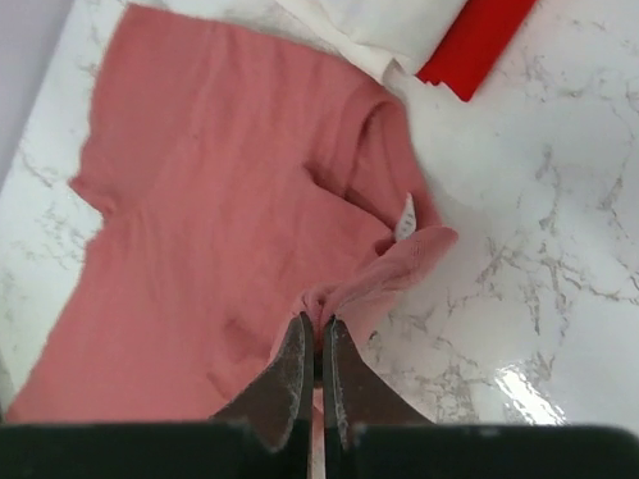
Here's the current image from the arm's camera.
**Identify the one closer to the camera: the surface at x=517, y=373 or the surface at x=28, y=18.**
surface at x=517, y=373

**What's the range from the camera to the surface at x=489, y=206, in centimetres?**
25.9

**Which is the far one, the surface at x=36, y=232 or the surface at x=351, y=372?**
surface at x=36, y=232

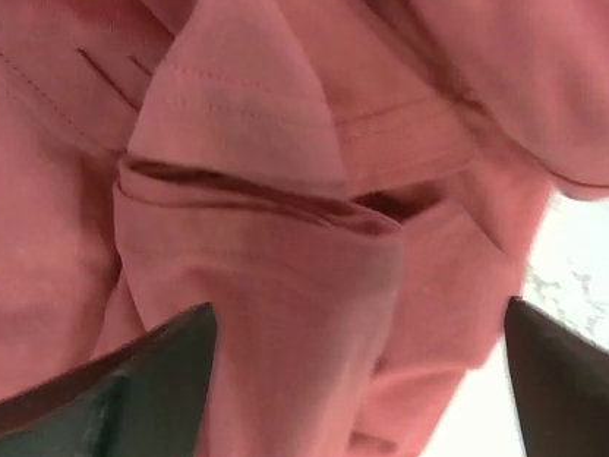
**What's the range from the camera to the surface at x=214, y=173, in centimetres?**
16.0

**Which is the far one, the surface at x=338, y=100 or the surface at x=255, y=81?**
surface at x=338, y=100

